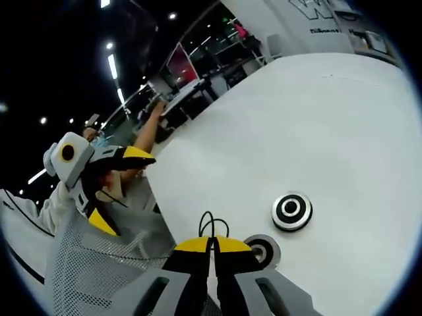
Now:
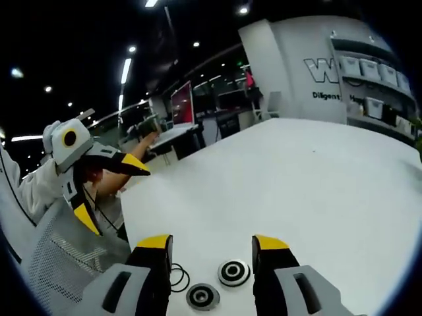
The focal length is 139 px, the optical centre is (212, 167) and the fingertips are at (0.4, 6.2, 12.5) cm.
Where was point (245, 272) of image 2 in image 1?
[307, 207]
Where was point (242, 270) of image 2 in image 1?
[303, 207]
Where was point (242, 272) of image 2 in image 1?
[303, 209]
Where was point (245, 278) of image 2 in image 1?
[308, 216]
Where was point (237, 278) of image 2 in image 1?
[298, 218]
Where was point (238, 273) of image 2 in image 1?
[298, 211]
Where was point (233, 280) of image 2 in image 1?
[292, 222]
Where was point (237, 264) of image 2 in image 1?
[295, 198]
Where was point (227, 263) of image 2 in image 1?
[282, 198]
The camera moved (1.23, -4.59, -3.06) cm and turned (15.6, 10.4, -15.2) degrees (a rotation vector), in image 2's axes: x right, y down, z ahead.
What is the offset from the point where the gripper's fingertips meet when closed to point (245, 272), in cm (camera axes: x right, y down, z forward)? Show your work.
Match in image 1: (307, 207)
Lens distortion: too large to triangulate
Depth by eye: about 13.7 cm
Right of the camera: about 4.2 cm
Down from the camera: about 13.5 cm
Offset = (right, down, depth) - fingertips = (4.2, 13.5, 13.7) - (0.4, 6.2, 12.5) = (3.8, 7.3, 1.2) cm
Between the fingers? no
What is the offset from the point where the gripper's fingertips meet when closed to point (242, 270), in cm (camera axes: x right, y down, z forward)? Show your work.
Match in image 1: (303, 207)
Lens distortion: too large to triangulate
Depth by eye: about 14.0 cm
Right of the camera: about 3.9 cm
Down from the camera: about 13.4 cm
Offset = (right, down, depth) - fingertips = (3.9, 13.4, 14.0) - (0.4, 6.2, 12.5) = (3.5, 7.2, 1.5) cm
Between the fingers? no
